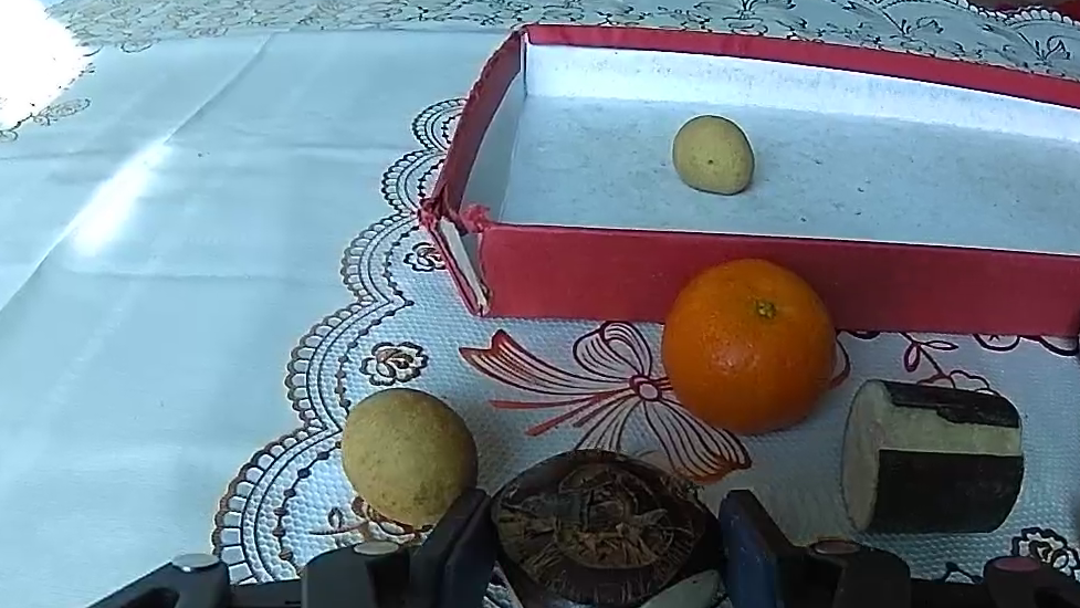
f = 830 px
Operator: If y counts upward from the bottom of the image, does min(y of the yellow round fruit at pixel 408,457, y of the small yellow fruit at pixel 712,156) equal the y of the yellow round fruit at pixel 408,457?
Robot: yes
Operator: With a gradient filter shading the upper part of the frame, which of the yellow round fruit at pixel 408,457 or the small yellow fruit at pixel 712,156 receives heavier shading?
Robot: the small yellow fruit
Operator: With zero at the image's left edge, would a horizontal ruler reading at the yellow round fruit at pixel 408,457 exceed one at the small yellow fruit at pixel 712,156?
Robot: no
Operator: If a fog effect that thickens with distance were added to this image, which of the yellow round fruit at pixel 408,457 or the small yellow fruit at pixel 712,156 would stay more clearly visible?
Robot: the yellow round fruit
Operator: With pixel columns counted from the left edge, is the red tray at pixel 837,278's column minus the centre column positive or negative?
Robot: positive
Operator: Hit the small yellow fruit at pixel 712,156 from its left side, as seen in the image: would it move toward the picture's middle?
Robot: no
